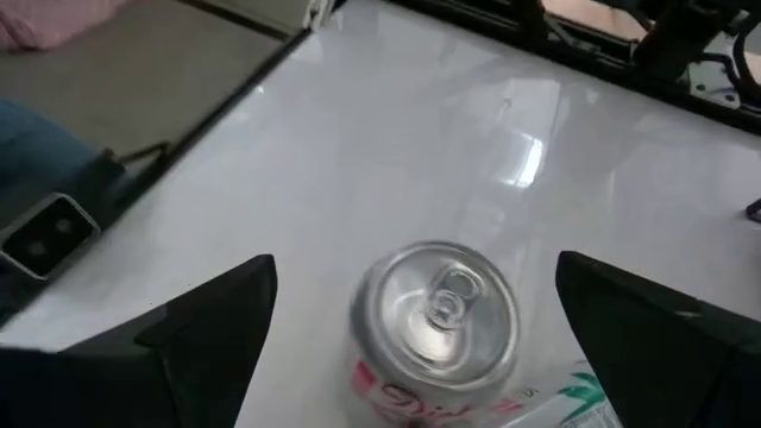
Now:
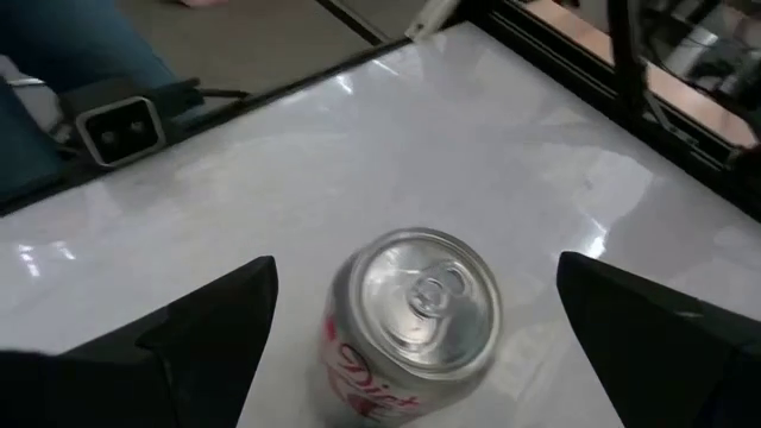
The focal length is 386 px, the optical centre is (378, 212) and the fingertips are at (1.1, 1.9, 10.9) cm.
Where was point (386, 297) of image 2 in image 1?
[406, 323]
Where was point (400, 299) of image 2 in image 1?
[420, 321]
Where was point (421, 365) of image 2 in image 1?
[458, 378]
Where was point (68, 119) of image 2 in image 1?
out of view
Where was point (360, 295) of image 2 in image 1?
[383, 331]
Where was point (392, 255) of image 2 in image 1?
[397, 281]
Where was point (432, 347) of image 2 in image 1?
[463, 357]
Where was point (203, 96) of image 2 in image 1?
[122, 164]
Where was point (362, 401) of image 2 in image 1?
[410, 421]
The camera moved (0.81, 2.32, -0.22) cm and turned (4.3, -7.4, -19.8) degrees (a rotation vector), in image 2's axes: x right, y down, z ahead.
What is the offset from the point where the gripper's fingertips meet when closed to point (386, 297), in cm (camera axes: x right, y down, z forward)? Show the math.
Match in image 1: (406, 323)
Lens distortion: small
Without the rotation = (406, 323) rotated by (-4.3, 7.4, 19.8) degrees = (411, 368)
Parallax in y = 368 - 297 = 71 px
Pixels from centre = 368 - 212 = 156 px
Depth = (focal length * move down - pixels from centre * move ahead) / parallax = (386 * 2.32 - 156 * (-0.22)) / 71 = (895.52 - (-34.32)) / 71 = 929.84 / 71 = 13.1 cm
Right of the camera = (x - centre x) * depth / focal length = (386 - 378) * 13.1 / 386 = 0.3 cm
Down from the camera = (y - centre y) * depth / focal length = (297 - 212) * 13.1 / 386 = 2.9 cm
From the fingertips = (right, down, depth) - fingertips = (0.3, 2.9, 13.1) - (1.1, 1.9, 10.9) = (-0.8, 1.0, 2.2) cm
Between the fingers? no
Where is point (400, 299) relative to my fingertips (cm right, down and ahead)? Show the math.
Match in image 1: (420, 321)
Lens distortion: small
Without the rotation = (420, 321) rotated by (-4.3, 7.4, 19.8) degrees = (426, 372)
Parallax in y = 372 - 299 = 73 px
Pixels from centre = 372 - 212 = 160 px
Depth = (focal length * move down - pixels from centre * move ahead) / parallax = (386 * 2.32 - 160 * (-0.22)) / 73 = (895.52 - (-35.2)) / 73 = 930.72 / 73 = 12.7 cm
Right of the camera = (x - centre x) * depth / focal length = (400 - 378) * 12.7 / 386 = 0.7 cm
Down from the camera = (y - centre y) * depth / focal length = (299 - 212) * 12.7 / 386 = 2.9 cm
From the fingertips = (right, down, depth) - fingertips = (0.7, 2.9, 12.7) - (1.1, 1.9, 10.9) = (-0.4, 1.0, 1.8) cm
Between the fingers? maybe
